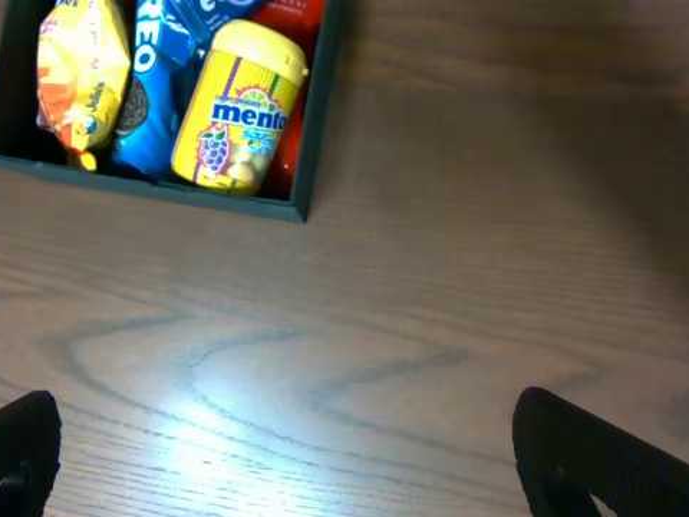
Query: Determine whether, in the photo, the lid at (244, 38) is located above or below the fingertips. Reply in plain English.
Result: In the photo, the lid at (244, 38) is above the fingertips.
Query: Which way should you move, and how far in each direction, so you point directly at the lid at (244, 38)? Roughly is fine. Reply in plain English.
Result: 2 centimeters to the left and 7 centimeters up, roughly.
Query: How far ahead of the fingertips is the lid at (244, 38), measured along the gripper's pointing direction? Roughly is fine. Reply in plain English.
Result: Something like 20 centimeters.
